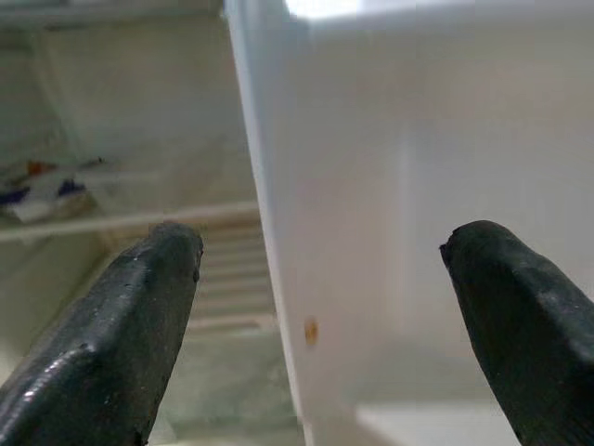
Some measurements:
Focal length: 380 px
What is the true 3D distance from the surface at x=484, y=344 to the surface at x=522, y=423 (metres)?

0.016 m

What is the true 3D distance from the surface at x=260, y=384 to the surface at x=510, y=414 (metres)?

0.505 m

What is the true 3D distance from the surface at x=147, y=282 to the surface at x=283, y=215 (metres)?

0.086 m

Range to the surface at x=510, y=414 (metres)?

0.073 m

